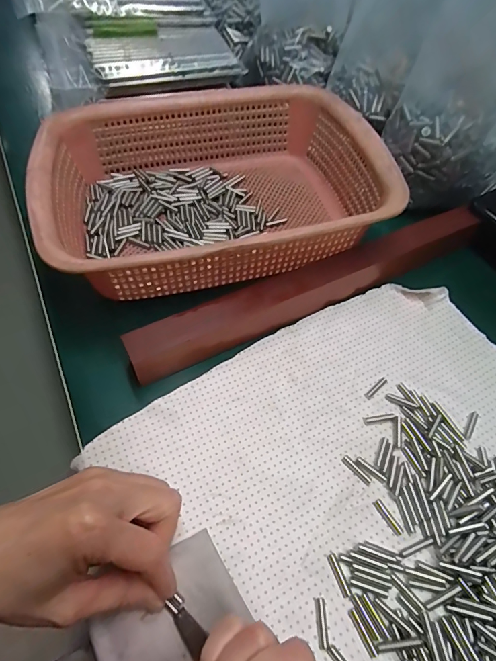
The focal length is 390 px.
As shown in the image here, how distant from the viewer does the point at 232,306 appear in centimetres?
29.8

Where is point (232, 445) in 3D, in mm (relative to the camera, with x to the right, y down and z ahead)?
(-11, 82, 274)

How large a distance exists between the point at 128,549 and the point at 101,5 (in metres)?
0.493

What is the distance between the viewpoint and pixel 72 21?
0.393 m

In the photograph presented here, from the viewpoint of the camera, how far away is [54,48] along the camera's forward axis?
39.2 centimetres

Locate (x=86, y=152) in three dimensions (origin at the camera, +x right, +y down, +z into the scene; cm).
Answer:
(-16.3, -17.9, 38.9)

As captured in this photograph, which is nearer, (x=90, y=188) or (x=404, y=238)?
(x=404, y=238)

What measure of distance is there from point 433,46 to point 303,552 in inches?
16.65

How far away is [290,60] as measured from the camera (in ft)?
1.508

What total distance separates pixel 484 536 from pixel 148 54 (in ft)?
1.628

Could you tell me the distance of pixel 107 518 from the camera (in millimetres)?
183

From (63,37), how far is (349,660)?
1.834 feet

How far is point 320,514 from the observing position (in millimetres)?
250

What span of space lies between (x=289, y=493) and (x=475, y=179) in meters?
0.347

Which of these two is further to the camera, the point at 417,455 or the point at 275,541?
the point at 417,455

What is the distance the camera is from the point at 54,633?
13.04 inches

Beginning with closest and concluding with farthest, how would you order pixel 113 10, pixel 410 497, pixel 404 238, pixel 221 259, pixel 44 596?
pixel 44 596, pixel 410 497, pixel 221 259, pixel 404 238, pixel 113 10

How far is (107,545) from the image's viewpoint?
0.180 meters

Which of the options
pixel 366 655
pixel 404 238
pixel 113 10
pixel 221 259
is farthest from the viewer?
pixel 113 10

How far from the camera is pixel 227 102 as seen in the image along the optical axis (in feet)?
1.324

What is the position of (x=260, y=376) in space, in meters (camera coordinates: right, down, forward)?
(0.010, 0.036, 0.306)

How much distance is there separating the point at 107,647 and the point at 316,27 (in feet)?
1.980

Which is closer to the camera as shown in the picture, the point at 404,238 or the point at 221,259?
the point at 221,259
